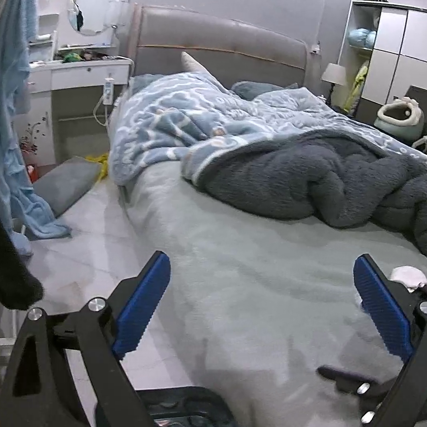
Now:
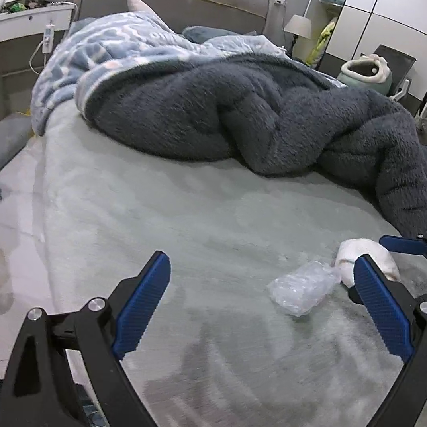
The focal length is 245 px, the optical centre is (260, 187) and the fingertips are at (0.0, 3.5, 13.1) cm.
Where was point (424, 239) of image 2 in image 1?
out of view
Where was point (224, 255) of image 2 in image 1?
[324, 281]
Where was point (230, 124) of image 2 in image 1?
[315, 193]
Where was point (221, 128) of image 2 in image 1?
[308, 196]
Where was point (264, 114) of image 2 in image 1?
[337, 185]
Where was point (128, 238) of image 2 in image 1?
[263, 275]
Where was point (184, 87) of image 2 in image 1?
[285, 169]
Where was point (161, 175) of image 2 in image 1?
[271, 231]
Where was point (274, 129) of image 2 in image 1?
[343, 194]
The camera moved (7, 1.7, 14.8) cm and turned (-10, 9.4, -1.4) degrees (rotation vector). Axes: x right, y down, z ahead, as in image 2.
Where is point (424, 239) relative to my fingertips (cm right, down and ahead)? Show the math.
In image 1: out of view, so can't triangulate
Estimated depth: about 22.2 cm
Right of the camera: about 18.1 cm
Down from the camera: about 5.8 cm
From the fingertips = (right, down, depth) - fingertips = (18.1, 5.8, 22.2) - (0.0, 3.5, 13.1) = (18.1, 2.3, 9.1) cm
Is that point where the fingertips would close? no
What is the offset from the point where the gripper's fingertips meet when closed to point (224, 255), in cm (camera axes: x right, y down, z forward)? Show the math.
In image 1: (324, 281)
Lens distortion: too large to triangulate
Estimated depth: about 22.1 cm
Right of the camera: about -3.3 cm
Down from the camera: about 6.3 cm
From the fingertips = (right, down, depth) - fingertips = (-3.3, 6.3, 22.1) - (0.0, 3.5, 13.1) = (-3.3, 2.8, 9.0) cm
Is that point where the fingertips would close? no
